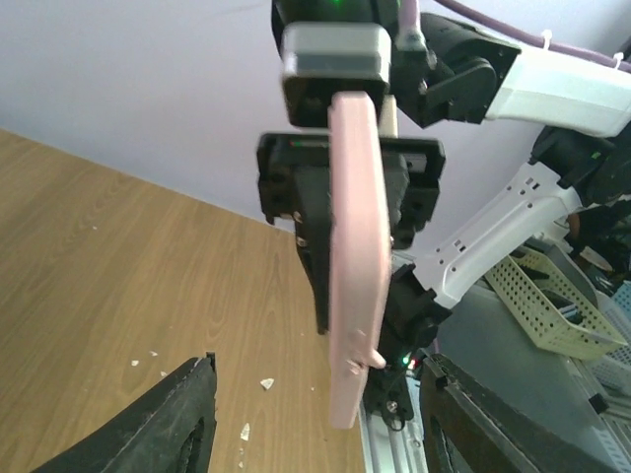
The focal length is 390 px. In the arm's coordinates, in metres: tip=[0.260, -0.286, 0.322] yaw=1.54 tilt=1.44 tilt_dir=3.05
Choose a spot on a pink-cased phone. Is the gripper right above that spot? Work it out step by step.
Pink-cased phone: pixel (360, 234)
Spot straight below the gripper: below the picture
Error right in the picture ≈ -0.003 m
Error up in the picture ≈ 0.016 m
Picture right, in the arm's axes = (cos(yaw), sin(yaw)) = (cos(1.54), sin(1.54)) = (0.031, 1.000)
Picture up, in the arm's axes = (-sin(yaw), cos(yaw)) = (-1.000, 0.031)
Move = error right × picture right + error up × picture up = -0.003 × (0.031, 1.000) + 0.016 × (-1.000, 0.031) = (-0.016, -0.003) m
Target = tip + move = (0.260, -0.286) + (-0.016, -0.003) = (0.244, -0.289) m
Length of the move = √((-0.016)² + (-0.003)²) = 0.016 m
Lined up (within 0.02 m)? 0.016 < 0.02, so yes
